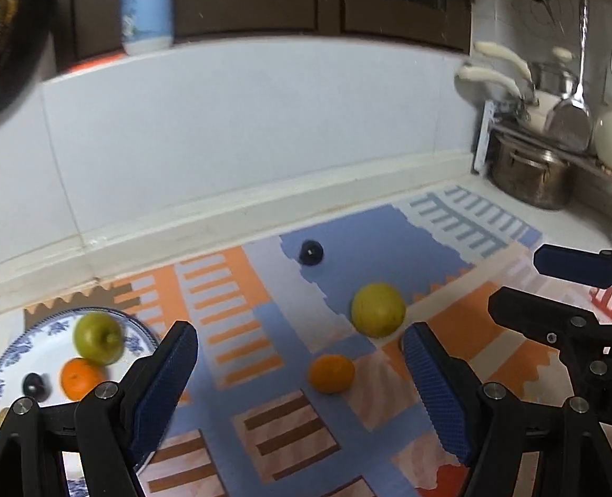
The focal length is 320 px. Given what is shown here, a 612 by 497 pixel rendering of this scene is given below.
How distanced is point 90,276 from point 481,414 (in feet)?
1.367

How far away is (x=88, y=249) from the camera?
0.329m

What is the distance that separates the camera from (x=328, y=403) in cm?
23.4

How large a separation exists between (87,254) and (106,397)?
337mm

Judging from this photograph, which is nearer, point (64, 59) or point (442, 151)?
point (64, 59)

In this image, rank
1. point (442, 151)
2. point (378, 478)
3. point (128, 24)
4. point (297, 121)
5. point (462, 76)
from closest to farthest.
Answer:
point (378, 478)
point (128, 24)
point (297, 121)
point (462, 76)
point (442, 151)

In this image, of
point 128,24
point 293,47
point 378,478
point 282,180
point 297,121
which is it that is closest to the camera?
point 378,478

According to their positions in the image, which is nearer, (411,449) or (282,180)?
(411,449)

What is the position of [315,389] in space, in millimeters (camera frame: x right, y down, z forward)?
(8, 113, 244)

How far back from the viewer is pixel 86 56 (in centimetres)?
27.2

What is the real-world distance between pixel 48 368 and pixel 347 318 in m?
0.311

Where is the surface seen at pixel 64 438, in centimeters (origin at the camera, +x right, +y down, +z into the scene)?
(-6.2, 5.0, 5.5)

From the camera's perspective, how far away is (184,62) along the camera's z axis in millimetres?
289

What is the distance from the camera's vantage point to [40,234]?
0.292 meters

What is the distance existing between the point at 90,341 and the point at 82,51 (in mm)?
333

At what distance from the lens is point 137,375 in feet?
0.256

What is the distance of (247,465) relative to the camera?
0.188 m

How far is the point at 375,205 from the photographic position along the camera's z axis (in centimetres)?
49.2

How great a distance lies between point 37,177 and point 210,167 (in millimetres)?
215

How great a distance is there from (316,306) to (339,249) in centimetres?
10.1

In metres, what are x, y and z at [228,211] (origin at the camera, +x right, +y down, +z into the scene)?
(-0.099, -0.047, 0.401)

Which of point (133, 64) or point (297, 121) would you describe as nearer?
point (133, 64)

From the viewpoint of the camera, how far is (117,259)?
35.1 centimetres
